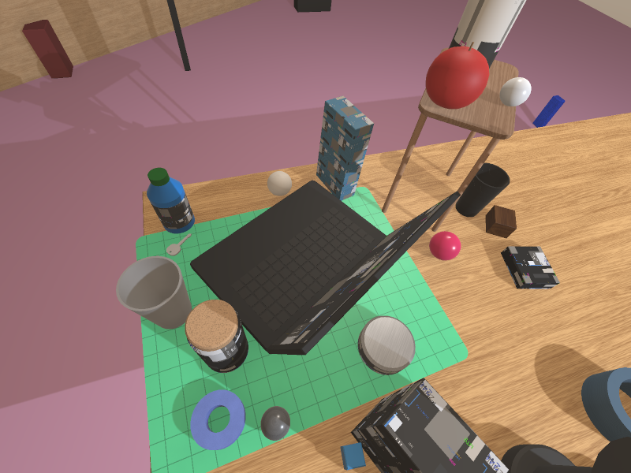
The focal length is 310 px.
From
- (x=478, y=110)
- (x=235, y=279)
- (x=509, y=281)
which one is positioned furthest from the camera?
(x=509, y=281)

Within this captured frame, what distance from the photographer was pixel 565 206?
0.73 meters

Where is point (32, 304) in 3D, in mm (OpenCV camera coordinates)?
(-1058, 255, 1154)

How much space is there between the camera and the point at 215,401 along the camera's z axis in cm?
42.2

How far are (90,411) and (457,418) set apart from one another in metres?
1.16

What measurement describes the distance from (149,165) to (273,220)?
4.291ft

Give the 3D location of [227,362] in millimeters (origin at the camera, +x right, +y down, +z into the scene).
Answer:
(-118, 168, 413)

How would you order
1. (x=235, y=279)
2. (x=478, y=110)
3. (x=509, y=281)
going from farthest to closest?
(x=509, y=281) → (x=235, y=279) → (x=478, y=110)

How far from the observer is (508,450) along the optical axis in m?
0.43

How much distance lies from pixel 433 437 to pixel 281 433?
19.8 centimetres

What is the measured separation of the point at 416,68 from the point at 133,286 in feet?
8.71

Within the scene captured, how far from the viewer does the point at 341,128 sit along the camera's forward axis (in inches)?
21.73

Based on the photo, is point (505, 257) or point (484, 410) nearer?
point (484, 410)

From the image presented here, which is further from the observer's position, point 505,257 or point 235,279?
point 505,257

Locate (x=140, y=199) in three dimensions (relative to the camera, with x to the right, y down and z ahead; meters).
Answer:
(-0.841, -0.179, 1.477)

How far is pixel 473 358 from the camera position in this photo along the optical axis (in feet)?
1.66

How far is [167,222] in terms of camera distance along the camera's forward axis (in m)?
0.56

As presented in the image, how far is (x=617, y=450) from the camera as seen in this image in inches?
11.54

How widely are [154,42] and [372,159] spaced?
2419 mm

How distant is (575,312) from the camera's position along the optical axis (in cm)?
57.0

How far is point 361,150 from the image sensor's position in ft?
1.89

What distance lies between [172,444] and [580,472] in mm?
484
